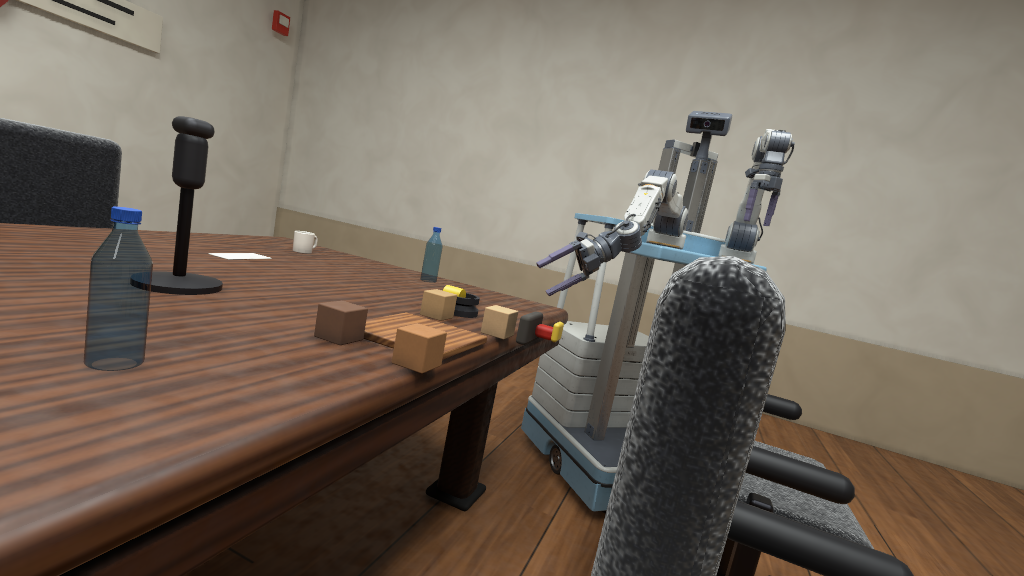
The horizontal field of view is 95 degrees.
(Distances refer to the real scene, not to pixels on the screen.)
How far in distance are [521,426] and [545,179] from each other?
2.390 meters

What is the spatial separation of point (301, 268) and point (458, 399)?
892 millimetres

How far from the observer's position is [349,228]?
16.061 ft

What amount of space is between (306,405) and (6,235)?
1298mm

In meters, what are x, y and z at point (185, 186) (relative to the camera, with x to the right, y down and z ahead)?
(-0.741, -0.230, 1.080)

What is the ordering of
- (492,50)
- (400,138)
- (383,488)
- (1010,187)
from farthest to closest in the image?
(400,138)
(492,50)
(1010,187)
(383,488)

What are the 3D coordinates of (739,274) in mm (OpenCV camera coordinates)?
(155, -9, 324)

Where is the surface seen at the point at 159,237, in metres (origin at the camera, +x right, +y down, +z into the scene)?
(-1.272, -0.182, 1.716)

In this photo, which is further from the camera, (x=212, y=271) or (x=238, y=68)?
(x=238, y=68)

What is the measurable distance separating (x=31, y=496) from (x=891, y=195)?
13.755 ft

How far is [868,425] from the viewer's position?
334.2cm

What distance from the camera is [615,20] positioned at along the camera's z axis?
12.555 ft

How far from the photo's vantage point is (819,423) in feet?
11.325

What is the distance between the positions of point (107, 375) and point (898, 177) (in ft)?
13.654

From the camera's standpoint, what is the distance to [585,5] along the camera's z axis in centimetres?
390.7

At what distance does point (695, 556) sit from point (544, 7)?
450.5 cm

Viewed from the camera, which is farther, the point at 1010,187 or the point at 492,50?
the point at 492,50

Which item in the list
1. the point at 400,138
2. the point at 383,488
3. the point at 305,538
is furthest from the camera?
the point at 400,138

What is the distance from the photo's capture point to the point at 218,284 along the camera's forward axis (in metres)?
1.156

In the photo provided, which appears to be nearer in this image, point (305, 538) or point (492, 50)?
point (305, 538)

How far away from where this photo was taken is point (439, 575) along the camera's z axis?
1397 mm

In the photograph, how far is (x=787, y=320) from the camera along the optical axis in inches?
138.01

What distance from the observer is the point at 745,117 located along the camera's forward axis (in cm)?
352.7
